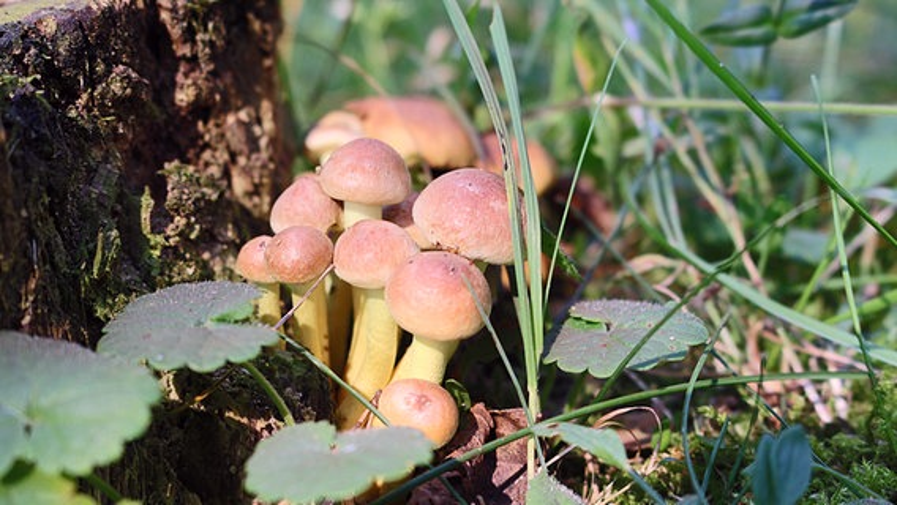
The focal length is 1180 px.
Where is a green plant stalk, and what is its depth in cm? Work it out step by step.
Position in the image: (528, 237)
Opposite edges: (495, 5), (532, 474)
Apparent size = sqrt((532 - 495)^2 + (474 - 5)^2) = 470 px
Physical size: about 13.0 cm
Distance from the camera = focal length * physical size / apparent size = 1180 * 13.0 / 470 = 32.6 cm
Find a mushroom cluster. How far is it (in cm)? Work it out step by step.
Position in the image: (386, 254)
Opposite edges: (364, 425), (398, 100)
Apparent size = sqrt((398 - 364)^2 + (425 - 100)^2) = 327 px
Physical size: about 9.3 cm
Distance from the camera = focal length * physical size / apparent size = 1180 * 9.3 / 327 = 33.6 cm
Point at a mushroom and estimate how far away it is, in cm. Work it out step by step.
Position in the image: (373, 316)
Opposite edges: (354, 423), (376, 220)
Apparent size = sqrt((376 - 354)^2 + (423 - 220)^2) = 204 px
Physical size: about 5.7 cm
Distance from the camera = focal length * physical size / apparent size = 1180 * 5.7 / 204 = 33.0 cm
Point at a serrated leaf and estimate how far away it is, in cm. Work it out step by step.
Position in the image: (188, 327)
Opposite edges: (100, 340), (272, 329)
Apparent size = sqrt((272 - 100)^2 + (340 - 329)^2) = 172 px
Physical size: about 4.2 cm
Distance from the camera = focal length * physical size / apparent size = 1180 * 4.2 / 172 = 28.8 cm
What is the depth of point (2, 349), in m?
0.267
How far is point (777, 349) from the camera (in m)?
0.422
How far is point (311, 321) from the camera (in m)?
0.357
